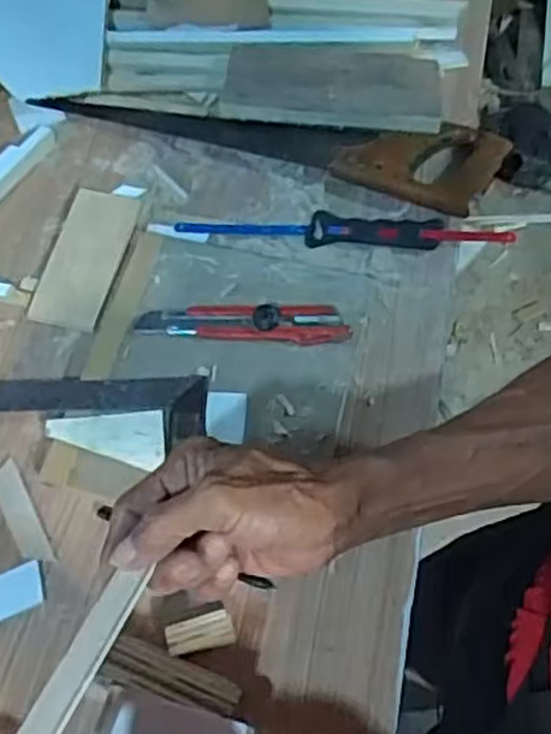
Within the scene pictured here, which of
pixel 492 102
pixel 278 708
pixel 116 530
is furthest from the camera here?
pixel 492 102

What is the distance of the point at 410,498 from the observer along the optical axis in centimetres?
41.5

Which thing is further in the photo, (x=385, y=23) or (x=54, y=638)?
(x=385, y=23)

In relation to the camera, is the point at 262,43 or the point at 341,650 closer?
the point at 341,650

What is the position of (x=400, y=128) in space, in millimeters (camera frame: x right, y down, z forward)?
(121, -232, 754)

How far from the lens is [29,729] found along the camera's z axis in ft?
1.139

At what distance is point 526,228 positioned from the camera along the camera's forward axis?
1.621 metres

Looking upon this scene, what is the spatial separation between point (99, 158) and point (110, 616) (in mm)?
501

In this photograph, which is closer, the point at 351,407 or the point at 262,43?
the point at 351,407

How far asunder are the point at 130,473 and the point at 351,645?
0.201 metres

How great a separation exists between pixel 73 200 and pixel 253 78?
0.695ft

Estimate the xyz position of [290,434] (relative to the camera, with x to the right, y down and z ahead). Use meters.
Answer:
(0.012, 0.052, 0.615)

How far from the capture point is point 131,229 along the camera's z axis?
71.4 cm

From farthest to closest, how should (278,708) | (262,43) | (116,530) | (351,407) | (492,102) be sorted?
(492,102)
(262,43)
(351,407)
(278,708)
(116,530)

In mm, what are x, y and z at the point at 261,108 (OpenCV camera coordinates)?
(-13, -248, 753)

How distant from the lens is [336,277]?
0.689m

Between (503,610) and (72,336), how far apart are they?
1.321ft

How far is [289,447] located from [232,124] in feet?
1.094

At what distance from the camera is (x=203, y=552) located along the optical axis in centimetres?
40.8

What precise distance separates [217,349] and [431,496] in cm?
27.2

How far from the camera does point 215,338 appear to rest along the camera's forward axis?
0.648m

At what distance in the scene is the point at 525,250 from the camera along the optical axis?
5.247ft

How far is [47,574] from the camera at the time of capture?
58.8 centimetres
